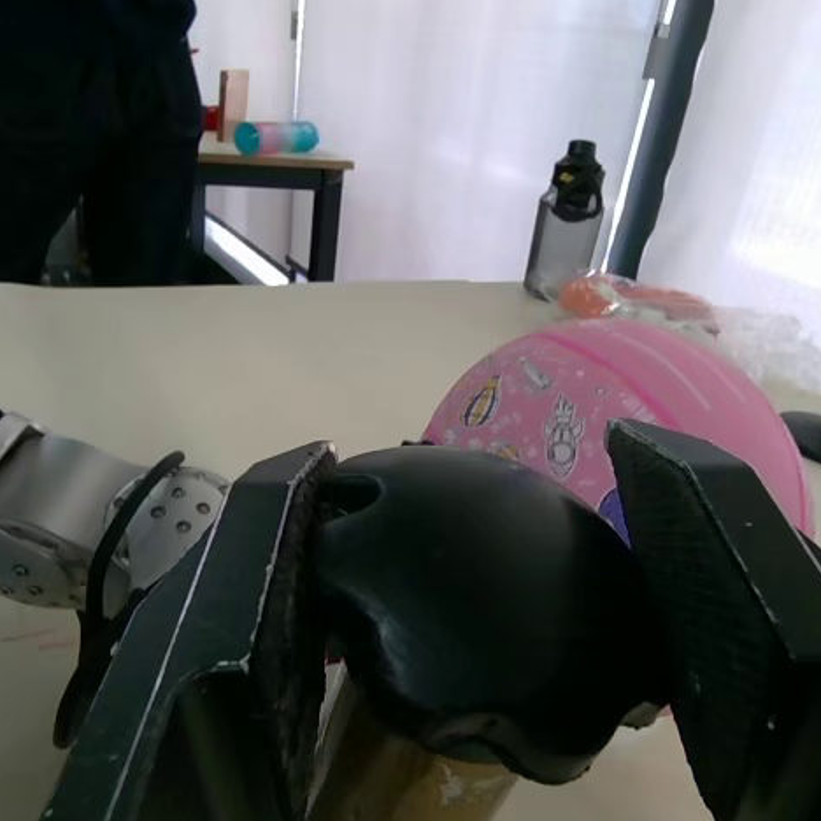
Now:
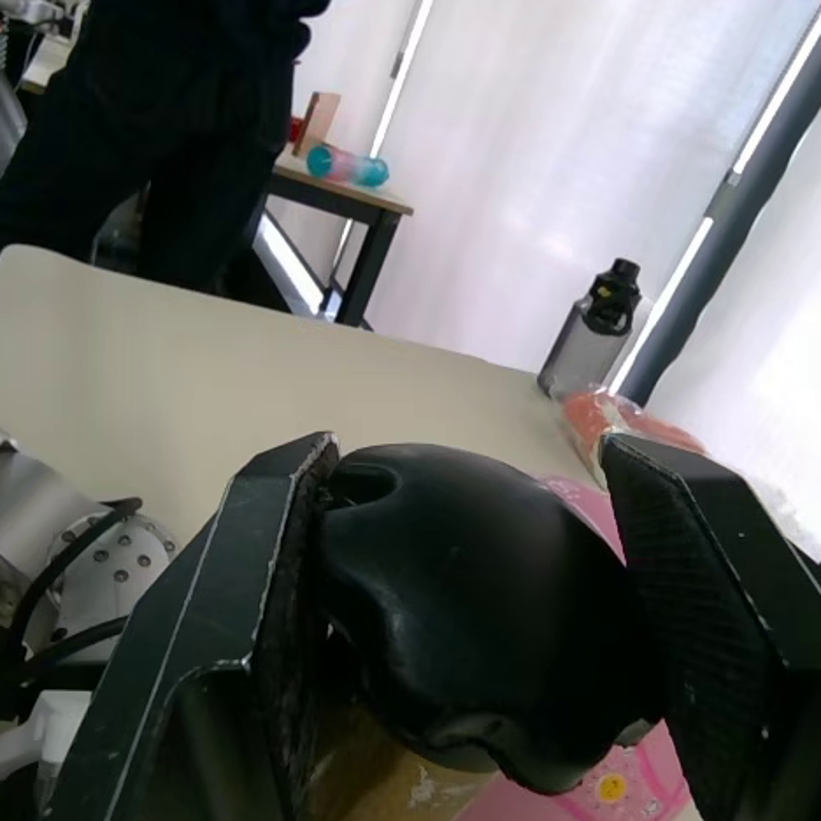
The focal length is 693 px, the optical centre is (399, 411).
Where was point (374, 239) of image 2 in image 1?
[323, 202]
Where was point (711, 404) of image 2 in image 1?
[700, 262]
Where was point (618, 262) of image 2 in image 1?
[572, 144]
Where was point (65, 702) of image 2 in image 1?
hidden
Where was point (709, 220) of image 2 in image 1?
[650, 80]
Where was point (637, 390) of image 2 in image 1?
[625, 263]
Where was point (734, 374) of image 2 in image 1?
[714, 226]
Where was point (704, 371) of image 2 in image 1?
[684, 232]
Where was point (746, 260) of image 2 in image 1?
[697, 109]
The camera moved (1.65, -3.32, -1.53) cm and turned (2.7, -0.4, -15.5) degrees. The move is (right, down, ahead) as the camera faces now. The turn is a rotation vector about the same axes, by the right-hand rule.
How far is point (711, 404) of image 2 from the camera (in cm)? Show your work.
Match in image 1: (700, 262)
Lens distortion: small
Without the rotation = (700, 262) rotated by (-2.7, 0.4, 15.5) degrees = (728, 381)
Disparity in y = 381 − 404 = -23 px
Pixels from centre = 381 − 411 = -30 px
Depth = (focal length × move down − pixels from centre × move ahead) / disparity = (693 × (-3.32) − (-30) × (-1.53)) / (-23) = (-2300.76 − 45.9) / (-23) = -2346.66 / (-23) = 102.0 cm
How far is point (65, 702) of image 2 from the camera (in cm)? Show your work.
Match in image 1: hidden, so can't triangulate
Depth ≈ 22.6 cm
